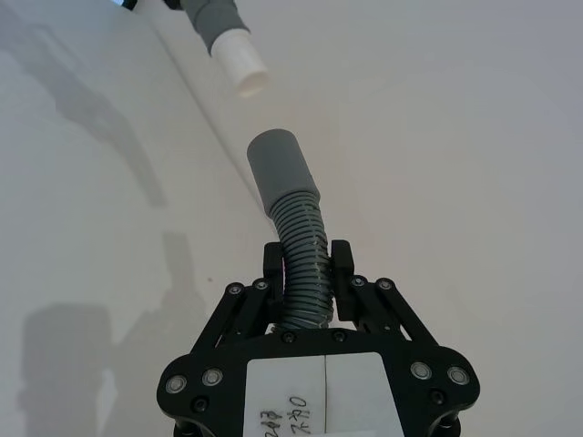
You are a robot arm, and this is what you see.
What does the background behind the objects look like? It is a plain, pale surface with some soft shadows on it.
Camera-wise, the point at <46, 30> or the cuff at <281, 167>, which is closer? the cuff at <281, 167>
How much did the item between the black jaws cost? The photo can't tell us that.
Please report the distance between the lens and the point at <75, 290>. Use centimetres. about 27.3 centimeters
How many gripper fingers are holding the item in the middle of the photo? Two gripper fingers are holding it.
